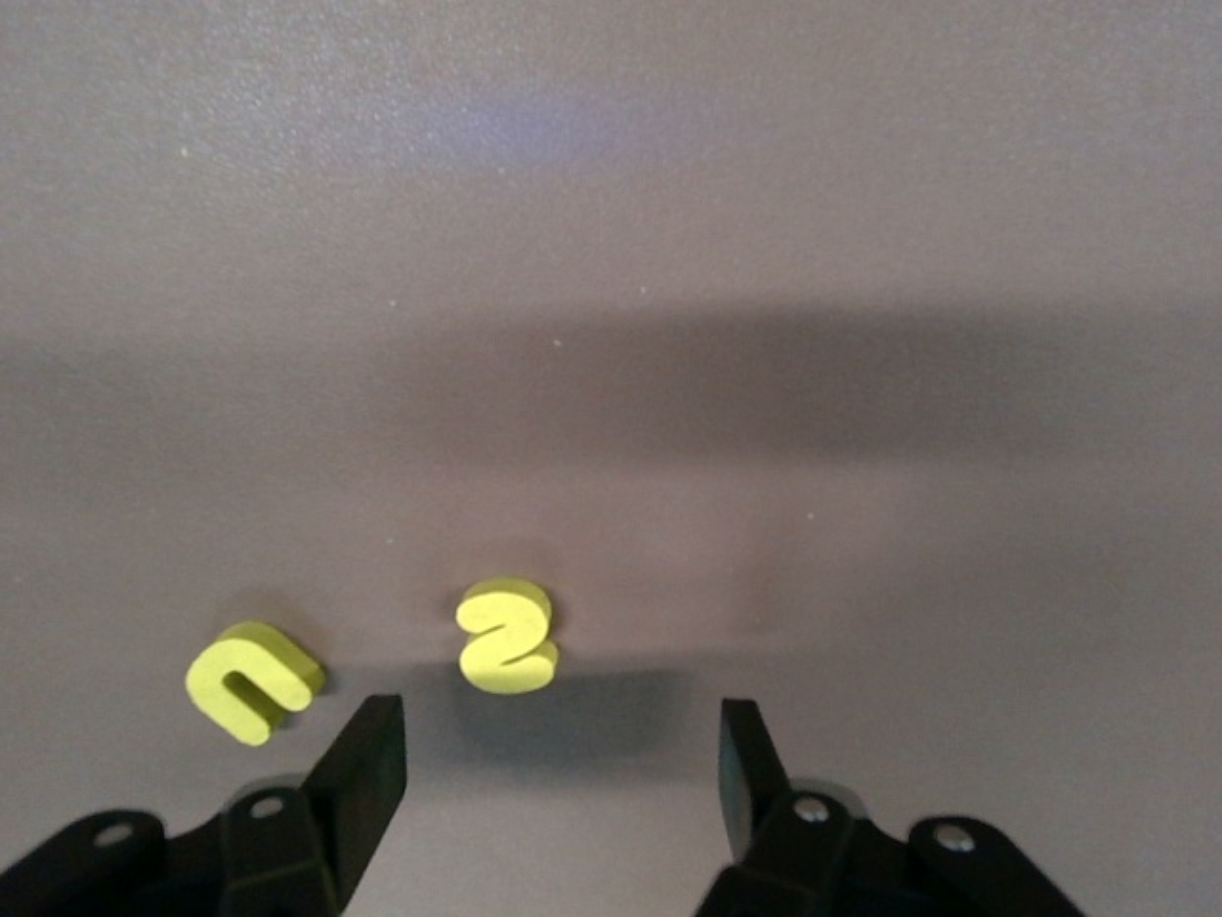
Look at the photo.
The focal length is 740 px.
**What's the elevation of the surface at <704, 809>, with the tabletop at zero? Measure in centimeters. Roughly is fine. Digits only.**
0

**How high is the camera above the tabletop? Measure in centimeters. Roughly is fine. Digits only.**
15

